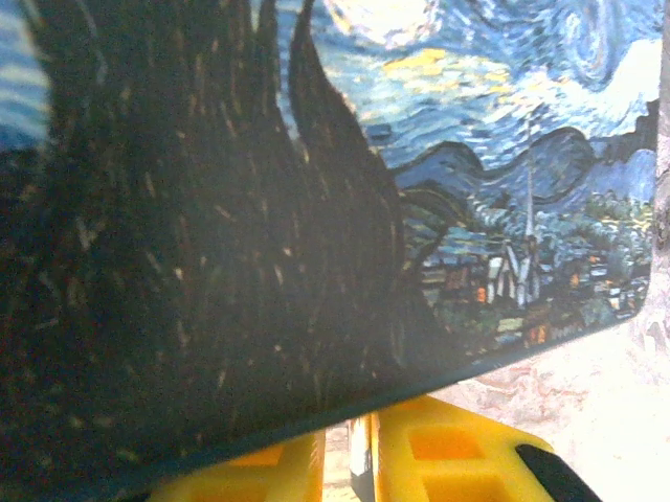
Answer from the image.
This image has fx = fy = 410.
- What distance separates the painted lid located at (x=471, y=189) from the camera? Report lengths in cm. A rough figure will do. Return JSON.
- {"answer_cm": 7}
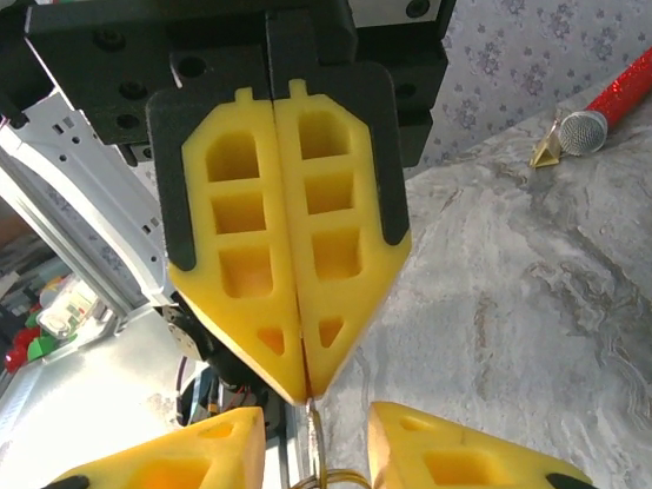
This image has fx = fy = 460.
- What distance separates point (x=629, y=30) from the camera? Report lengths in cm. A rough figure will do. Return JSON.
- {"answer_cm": 71}
